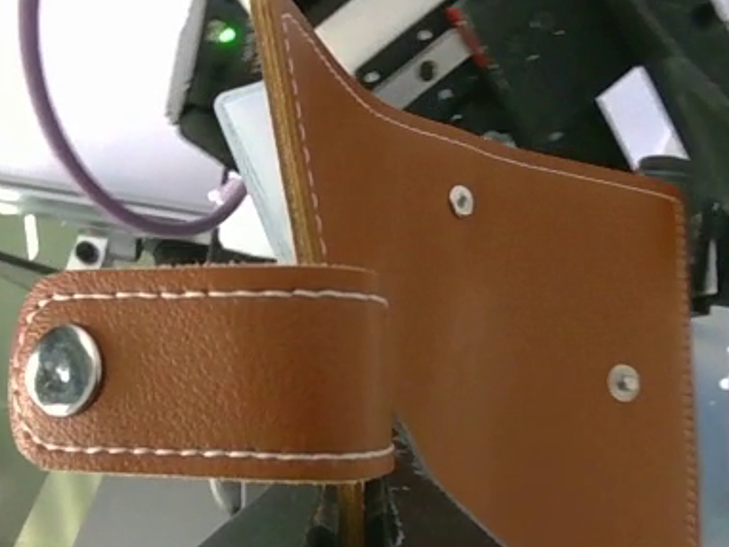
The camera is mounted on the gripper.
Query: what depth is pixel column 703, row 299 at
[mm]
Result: 492
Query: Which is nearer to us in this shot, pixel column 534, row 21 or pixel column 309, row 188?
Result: pixel column 309, row 188
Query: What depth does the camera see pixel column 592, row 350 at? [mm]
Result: 166
